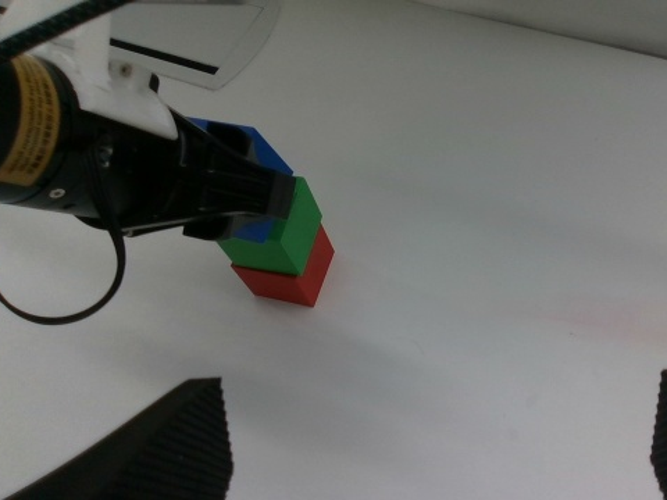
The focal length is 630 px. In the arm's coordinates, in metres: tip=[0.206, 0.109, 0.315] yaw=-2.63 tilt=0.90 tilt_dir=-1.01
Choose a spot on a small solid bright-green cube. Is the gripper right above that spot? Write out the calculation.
Small solid bright-green cube: at (280, 256)
Where the gripper would land: below the picture
Gap right in the picture ≈ -0.116 m
Gap up in the picture ≈ 0.180 m
Picture right, in the arm's axes = (cos(yaw), sin(yaw)) = (cos(-2.63), sin(-2.63)) = (-0.872, -0.490)
Picture up, in the arm's axes = (-sin(yaw), cos(yaw)) = (0.490, -0.872)
Move = gap right × picture right + gap up × picture up = -0.116 × (-0.872, -0.490) + 0.180 × (0.490, -0.872) = (0.189, -0.100) m
Goal = tip + move = (0.206, 0.109) + (0.189, -0.100) = (0.395, 0.009) m
Distance to move = √(0.189² + (-0.100)²) = 0.214 m
Lined up (within 0.02 m)? 0.214 ≥ 0.02, so no
